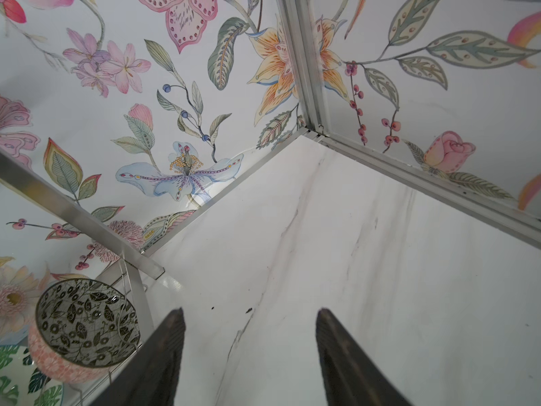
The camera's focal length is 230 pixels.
L/R offset to the leaf-print bowl at (2, 367) from the tips in centimeters? I'd say 30.0 cm left.
Give me the range from the camera to the leaf-print bowl at (2, 367). Measure in centimeters. Roughly 27.9 cm from the viewpoint.
How far do you have to raise or lower the gripper, in its own frame, to point straight at the leaf-print bowl at (2, 367) in centimeters? 21.9 cm down.
